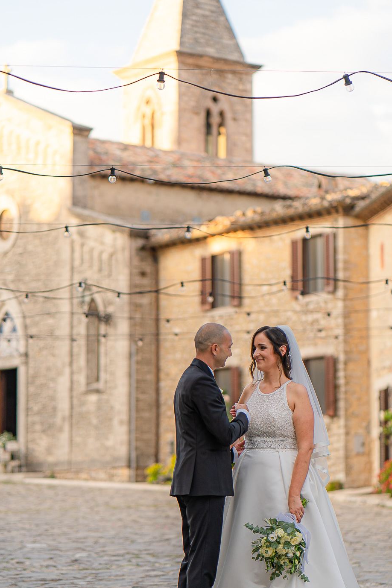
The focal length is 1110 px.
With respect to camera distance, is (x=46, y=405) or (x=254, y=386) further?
(x=46, y=405)

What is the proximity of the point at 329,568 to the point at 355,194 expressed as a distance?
18.4 meters

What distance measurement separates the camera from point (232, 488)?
230 inches

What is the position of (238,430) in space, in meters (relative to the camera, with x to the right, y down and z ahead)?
(0.23, 0.71, 5.80)

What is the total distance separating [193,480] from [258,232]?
2020cm

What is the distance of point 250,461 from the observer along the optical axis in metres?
6.09

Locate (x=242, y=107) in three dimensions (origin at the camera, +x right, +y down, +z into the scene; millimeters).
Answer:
(1682, -6696, 39837)

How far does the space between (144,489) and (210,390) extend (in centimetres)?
1919

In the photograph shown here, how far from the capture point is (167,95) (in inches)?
1538

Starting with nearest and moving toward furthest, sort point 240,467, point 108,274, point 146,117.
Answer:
point 240,467
point 108,274
point 146,117

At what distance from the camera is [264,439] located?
609 centimetres

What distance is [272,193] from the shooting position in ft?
104

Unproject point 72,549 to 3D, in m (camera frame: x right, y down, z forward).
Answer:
(-1.31, 2.72, 11.78)

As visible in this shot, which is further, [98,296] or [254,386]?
[98,296]

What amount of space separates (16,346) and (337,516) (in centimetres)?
1619

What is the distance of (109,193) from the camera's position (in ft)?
97.0

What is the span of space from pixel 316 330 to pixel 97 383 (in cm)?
694

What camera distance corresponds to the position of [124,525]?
14983 mm

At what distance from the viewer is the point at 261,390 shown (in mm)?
6175

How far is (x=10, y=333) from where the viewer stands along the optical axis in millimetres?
31595

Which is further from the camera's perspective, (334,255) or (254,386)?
(334,255)

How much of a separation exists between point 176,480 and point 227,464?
295mm

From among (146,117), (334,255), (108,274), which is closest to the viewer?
(334,255)
